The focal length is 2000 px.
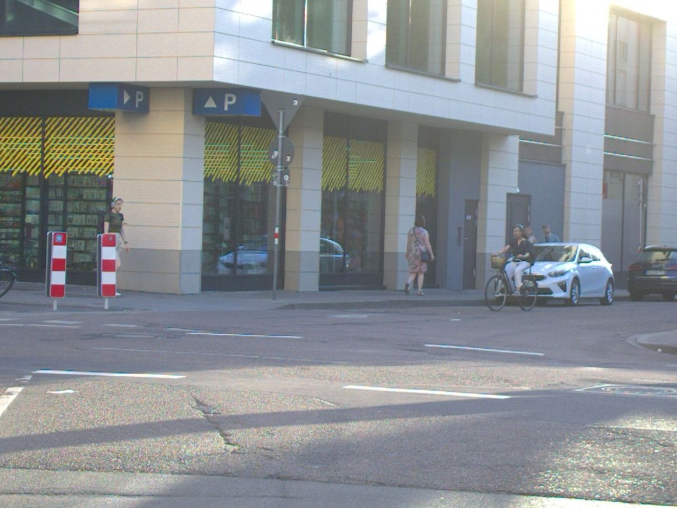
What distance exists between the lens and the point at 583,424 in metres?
15.2

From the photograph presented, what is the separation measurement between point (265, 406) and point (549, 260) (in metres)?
24.9

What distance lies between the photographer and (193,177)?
3693 centimetres

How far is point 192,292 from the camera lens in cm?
3677

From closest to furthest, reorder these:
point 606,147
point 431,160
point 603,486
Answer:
point 603,486, point 431,160, point 606,147

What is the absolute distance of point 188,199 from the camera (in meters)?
36.9

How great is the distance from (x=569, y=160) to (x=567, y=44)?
17.2 feet

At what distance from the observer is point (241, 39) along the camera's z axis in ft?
115

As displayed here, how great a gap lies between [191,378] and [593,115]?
38595mm

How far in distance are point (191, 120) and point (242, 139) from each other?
213cm

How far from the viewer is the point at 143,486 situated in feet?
37.3

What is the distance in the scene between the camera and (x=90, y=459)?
40.4ft

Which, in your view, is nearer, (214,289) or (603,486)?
(603,486)

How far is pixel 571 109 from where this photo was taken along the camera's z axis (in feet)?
164

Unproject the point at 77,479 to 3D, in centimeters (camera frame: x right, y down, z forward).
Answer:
(-153, 131, 1168)

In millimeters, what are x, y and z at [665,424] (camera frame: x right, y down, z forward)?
(2470, 1283, 15175)

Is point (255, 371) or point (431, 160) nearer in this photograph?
point (255, 371)

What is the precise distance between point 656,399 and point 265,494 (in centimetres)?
722

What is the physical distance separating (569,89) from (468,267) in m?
5.40

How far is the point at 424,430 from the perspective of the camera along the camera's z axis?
14.4 meters

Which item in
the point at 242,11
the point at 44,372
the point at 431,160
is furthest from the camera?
the point at 431,160

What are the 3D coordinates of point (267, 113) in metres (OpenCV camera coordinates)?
(-1.29, -2.56, 36.64)

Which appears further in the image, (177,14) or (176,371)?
(177,14)
